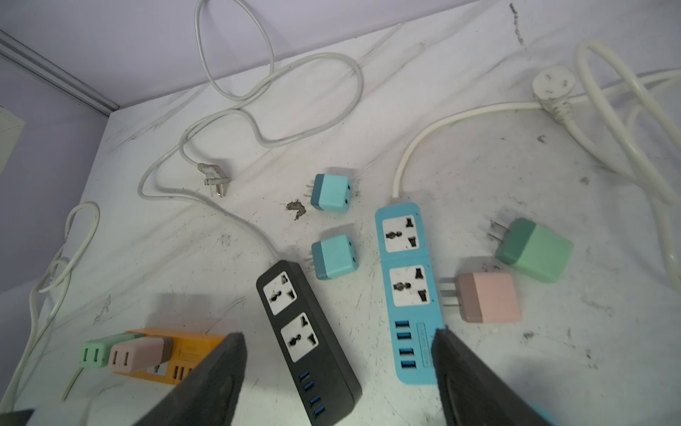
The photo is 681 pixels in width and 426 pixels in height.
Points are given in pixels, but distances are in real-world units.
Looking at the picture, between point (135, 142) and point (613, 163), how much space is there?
765mm

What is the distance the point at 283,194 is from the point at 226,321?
0.177 metres

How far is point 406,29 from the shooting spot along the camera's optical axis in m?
0.373

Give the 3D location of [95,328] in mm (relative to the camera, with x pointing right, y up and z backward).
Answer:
(-394, -189, -392)

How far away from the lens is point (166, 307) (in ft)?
1.177

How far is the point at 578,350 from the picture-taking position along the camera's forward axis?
208 mm

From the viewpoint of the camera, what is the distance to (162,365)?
296 millimetres

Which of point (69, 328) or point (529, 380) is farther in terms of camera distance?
point (69, 328)

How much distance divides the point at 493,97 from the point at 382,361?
319 millimetres

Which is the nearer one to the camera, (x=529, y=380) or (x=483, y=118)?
(x=529, y=380)

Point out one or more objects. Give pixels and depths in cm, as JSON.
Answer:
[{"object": "orange strip", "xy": [184, 350], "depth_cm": 29.3}, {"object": "green plug", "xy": [94, 354], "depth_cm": 27.6}]

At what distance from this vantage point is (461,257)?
10.14 inches

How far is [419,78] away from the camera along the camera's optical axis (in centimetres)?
33.9

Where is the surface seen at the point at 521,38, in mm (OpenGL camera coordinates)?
(239, 201, -309)

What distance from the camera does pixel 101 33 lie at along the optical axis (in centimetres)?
44.1

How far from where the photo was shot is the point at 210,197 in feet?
1.305

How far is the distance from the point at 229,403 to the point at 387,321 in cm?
20.5

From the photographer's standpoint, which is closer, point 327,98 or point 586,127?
point 586,127
